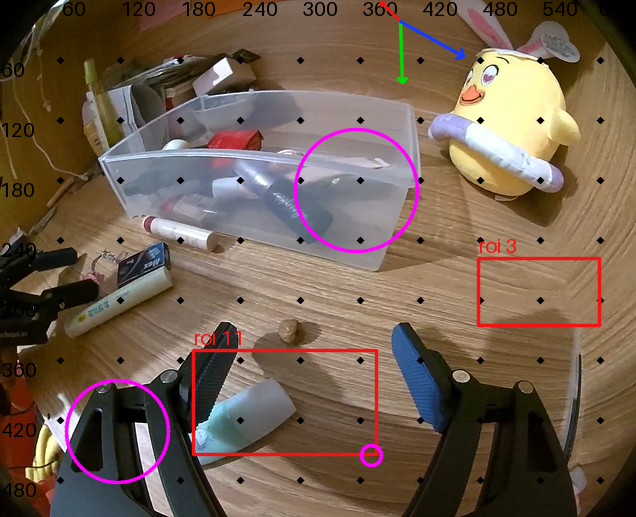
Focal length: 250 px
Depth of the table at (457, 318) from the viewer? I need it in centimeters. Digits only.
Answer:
13.4
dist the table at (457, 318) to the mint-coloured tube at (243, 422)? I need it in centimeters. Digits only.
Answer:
13.5
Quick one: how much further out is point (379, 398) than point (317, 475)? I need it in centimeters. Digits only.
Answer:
2.5
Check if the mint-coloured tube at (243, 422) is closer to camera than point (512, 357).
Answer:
yes
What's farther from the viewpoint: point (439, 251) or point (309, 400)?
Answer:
point (439, 251)
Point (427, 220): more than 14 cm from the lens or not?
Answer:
yes
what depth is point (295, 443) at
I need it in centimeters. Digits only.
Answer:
9.5
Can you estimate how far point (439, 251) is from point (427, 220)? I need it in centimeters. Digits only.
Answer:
3.5
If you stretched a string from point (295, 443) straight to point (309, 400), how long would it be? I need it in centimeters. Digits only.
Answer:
2.4
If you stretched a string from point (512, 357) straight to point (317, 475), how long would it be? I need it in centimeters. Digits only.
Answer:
13.7
